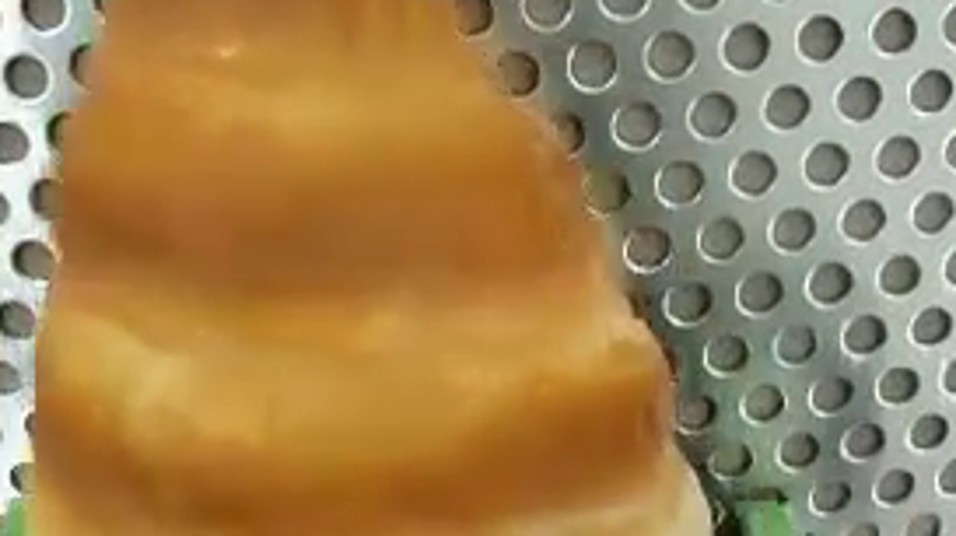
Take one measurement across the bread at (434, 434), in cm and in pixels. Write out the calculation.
Real size ≈ 5.6 cm
Edge pixels: (36, 434), (667, 434)
Size in pixels = 667 − 36 = 631 px
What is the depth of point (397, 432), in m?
0.098
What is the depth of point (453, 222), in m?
0.101
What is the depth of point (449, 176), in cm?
10.1
